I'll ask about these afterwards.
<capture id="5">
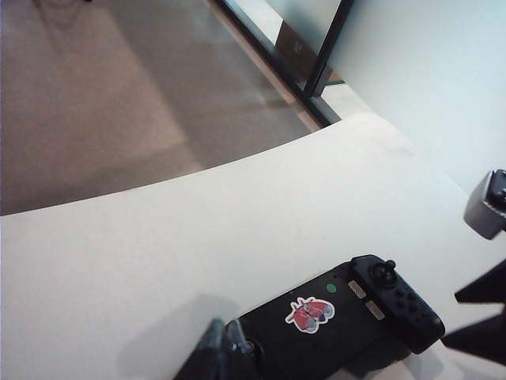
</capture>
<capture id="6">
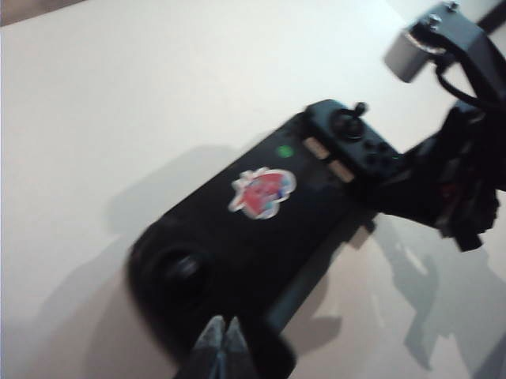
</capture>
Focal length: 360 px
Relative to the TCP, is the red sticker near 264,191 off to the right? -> yes
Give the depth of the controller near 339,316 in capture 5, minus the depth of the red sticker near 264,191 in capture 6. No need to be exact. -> 5 inches
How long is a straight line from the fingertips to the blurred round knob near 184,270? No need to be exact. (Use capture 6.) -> 4 inches
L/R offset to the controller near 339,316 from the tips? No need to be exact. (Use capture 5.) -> right 3 inches
